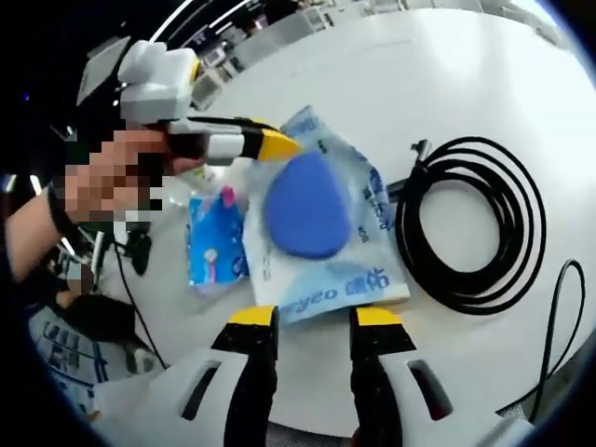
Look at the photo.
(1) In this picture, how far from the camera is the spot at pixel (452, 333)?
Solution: 0.08 metres
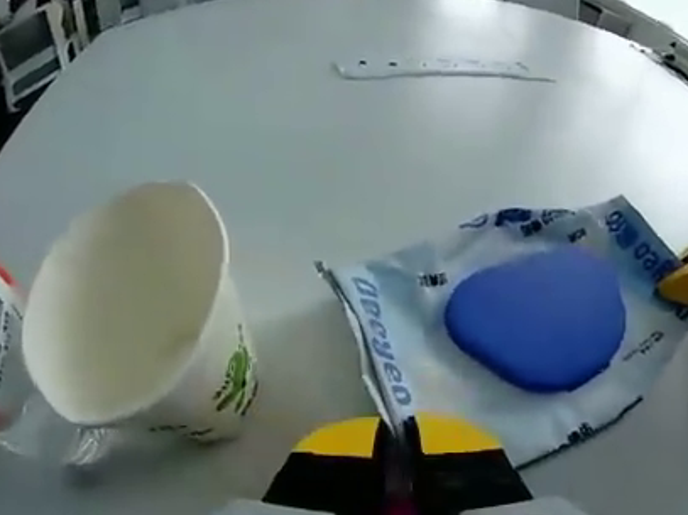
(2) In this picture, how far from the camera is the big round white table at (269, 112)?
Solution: 0.28 metres
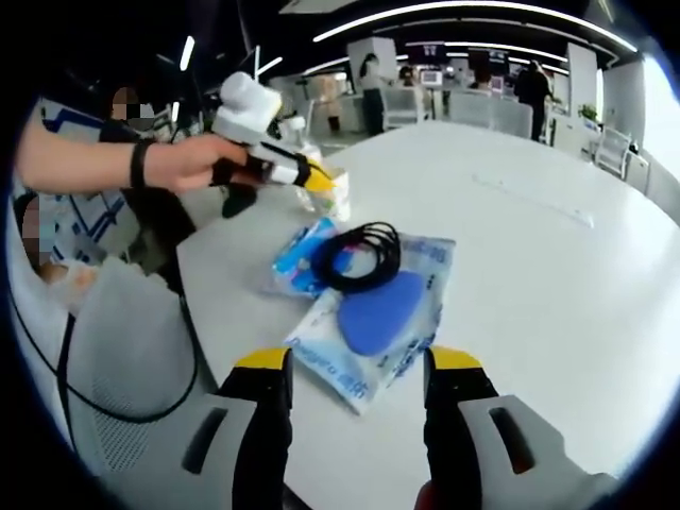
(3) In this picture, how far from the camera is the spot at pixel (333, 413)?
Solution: 0.16 metres
